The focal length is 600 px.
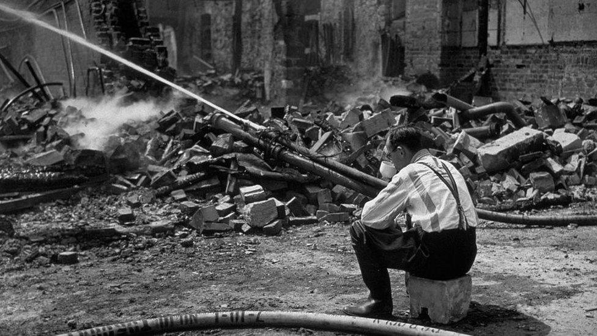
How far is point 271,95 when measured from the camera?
21.5 m

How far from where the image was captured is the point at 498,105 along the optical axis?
10.5m

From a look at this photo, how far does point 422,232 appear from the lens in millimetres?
3902

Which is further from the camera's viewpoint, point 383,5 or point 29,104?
point 383,5

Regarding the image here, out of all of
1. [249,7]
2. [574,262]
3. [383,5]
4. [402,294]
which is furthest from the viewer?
[249,7]

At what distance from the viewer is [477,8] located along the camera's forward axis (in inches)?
620

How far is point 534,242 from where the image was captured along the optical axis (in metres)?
6.62

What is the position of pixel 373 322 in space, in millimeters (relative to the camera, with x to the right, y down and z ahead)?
(459, 944, 3662)

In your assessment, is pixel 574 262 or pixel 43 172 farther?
pixel 43 172

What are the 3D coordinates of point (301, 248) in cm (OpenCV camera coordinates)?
(3, 89, 661)

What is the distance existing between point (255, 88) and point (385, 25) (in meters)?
5.83

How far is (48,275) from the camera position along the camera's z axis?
5871mm

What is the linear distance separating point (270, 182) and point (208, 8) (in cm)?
2415

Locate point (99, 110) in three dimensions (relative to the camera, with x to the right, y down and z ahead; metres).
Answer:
(-3.89, -1.12, 11.69)

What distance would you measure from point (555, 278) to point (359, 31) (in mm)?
17907

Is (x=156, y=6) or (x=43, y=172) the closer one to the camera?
(x=43, y=172)

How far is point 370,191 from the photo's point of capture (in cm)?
754

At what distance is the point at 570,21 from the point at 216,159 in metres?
9.75

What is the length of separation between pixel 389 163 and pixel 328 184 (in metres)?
3.42

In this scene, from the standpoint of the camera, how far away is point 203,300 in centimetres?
492

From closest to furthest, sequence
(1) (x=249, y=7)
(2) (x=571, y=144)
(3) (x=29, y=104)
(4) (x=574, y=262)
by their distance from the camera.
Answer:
(4) (x=574, y=262) < (2) (x=571, y=144) < (3) (x=29, y=104) < (1) (x=249, y=7)

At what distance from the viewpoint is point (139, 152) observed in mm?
9266

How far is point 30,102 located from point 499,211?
12218mm
